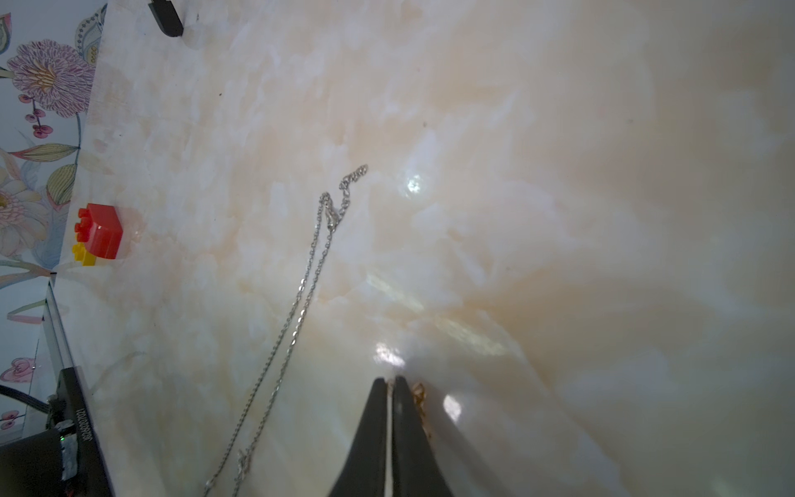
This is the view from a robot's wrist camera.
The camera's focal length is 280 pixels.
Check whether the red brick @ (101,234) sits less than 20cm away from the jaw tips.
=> Nope.
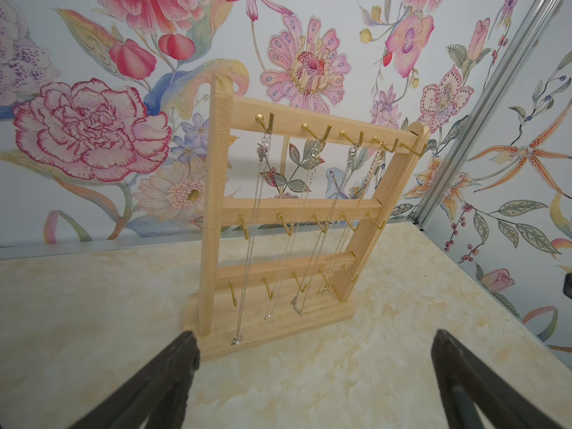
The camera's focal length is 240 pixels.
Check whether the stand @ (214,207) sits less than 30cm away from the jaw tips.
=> Yep.
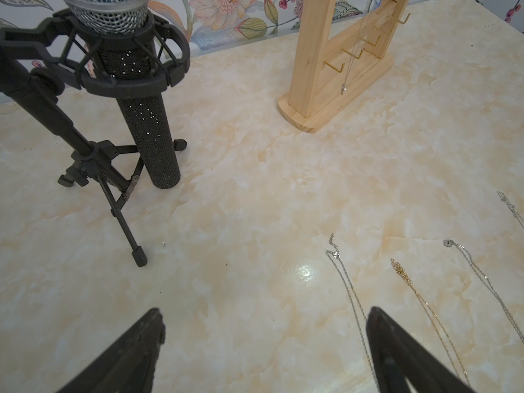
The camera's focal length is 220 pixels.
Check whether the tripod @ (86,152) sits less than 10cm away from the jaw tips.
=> Nope.
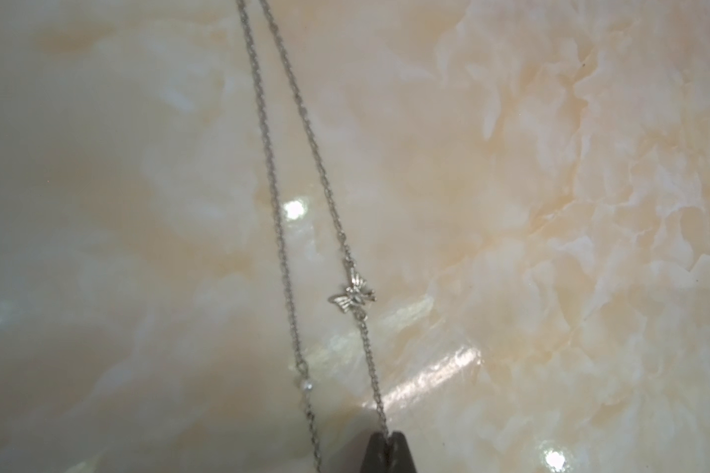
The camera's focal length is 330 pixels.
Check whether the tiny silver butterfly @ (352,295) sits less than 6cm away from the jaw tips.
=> Yep.
